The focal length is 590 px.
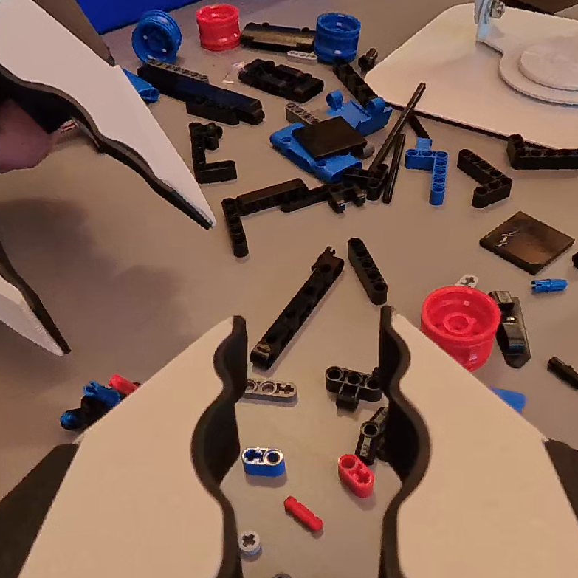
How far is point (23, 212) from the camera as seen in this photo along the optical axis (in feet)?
1.11

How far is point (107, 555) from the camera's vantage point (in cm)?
7.1

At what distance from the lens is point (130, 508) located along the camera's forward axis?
3.07 inches

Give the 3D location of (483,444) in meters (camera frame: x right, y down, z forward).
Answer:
(0.031, 0.025, 0.089)

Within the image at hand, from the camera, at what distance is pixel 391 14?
0.50 m

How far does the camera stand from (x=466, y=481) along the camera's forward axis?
81mm

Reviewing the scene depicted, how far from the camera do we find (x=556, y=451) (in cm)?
8.7

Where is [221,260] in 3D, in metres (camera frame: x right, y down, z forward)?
(-0.032, -0.010, 0.298)

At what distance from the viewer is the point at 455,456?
86mm

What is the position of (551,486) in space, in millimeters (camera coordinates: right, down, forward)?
(38, 29, 80)

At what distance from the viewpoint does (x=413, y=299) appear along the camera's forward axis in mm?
269

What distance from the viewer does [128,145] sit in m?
0.23
